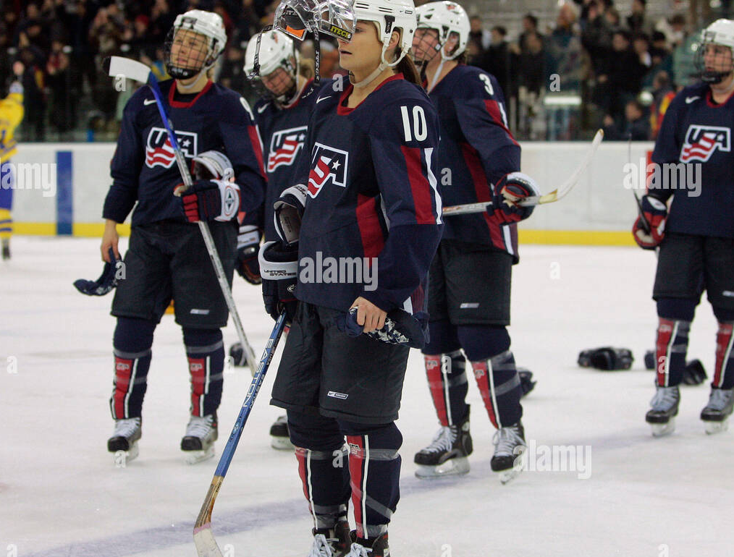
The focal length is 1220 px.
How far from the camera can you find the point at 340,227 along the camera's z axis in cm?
276

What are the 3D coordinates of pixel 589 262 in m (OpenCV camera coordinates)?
(2.03, -0.14, 11.21)

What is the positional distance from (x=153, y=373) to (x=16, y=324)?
2.07 m

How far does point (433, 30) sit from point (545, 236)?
924cm

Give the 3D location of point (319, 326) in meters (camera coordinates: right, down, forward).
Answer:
(-0.11, 0.11, 2.84)

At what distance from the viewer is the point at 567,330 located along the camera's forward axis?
735 cm

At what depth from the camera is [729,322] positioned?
4.91 m

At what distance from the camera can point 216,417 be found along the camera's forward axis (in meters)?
4.33

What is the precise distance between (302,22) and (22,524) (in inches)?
62.1

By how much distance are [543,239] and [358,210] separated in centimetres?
1053

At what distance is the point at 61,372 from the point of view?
5.86 metres

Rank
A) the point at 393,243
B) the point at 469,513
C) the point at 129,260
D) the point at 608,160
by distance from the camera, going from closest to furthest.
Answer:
the point at 393,243, the point at 469,513, the point at 129,260, the point at 608,160

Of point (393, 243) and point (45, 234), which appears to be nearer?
point (393, 243)

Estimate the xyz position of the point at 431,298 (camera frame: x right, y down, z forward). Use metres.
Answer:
(0.22, 0.07, 4.12)

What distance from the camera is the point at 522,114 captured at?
1280cm

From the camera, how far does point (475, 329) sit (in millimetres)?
4034

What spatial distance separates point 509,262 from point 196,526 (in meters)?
1.65

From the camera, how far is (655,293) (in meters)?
4.90

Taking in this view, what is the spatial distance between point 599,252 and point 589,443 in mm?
7889

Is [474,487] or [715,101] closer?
[474,487]

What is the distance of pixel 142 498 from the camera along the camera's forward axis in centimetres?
366

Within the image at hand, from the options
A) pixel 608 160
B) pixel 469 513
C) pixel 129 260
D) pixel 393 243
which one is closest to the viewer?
pixel 393 243

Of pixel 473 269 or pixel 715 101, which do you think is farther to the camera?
pixel 715 101
